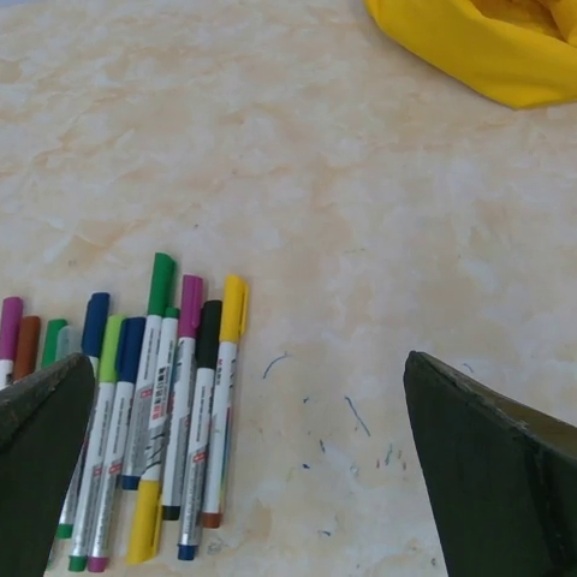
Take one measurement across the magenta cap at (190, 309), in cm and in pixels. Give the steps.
True size ≈ 3.8 cm
Edge pixels: (188, 336), (194, 275)
Apparent size = sqrt((194 - 188)^2 + (336 - 275)^2) = 61 px
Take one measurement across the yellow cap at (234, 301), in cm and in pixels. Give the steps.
True size ≈ 4.0 cm
Edge pixels: (231, 342), (237, 277)
Apparent size = sqrt((237 - 231)^2 + (342 - 277)^2) = 65 px
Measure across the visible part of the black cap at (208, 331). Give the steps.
True size ≈ 4.0 cm
Edge pixels: (205, 366), (211, 300)
Apparent size = sqrt((211 - 205)^2 + (366 - 300)^2) = 66 px
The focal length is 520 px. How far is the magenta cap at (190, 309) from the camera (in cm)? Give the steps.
Distance from the camera = focal length * true size / apparent size = 520 * 3.8 / 61 = 32.4 cm
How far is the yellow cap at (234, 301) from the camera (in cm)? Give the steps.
Distance from the camera = focal length * true size / apparent size = 520 * 4.0 / 65 = 32.0 cm
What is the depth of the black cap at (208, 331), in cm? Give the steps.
Distance from the camera = focal length * true size / apparent size = 520 * 4.0 / 66 = 31.5 cm
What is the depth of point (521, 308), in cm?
29.4
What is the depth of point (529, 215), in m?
0.314
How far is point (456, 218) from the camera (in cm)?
32.0
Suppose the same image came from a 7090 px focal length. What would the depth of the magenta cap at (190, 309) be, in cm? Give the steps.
Distance from the camera = focal length * true size / apparent size = 7090 * 3.8 / 61 = 441.7 cm
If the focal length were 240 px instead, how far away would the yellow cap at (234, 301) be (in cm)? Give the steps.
Distance from the camera = focal length * true size / apparent size = 240 * 4.0 / 65 = 14.8 cm
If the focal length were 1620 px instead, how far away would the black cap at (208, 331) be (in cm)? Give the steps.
Distance from the camera = focal length * true size / apparent size = 1620 * 4.0 / 66 = 98.2 cm
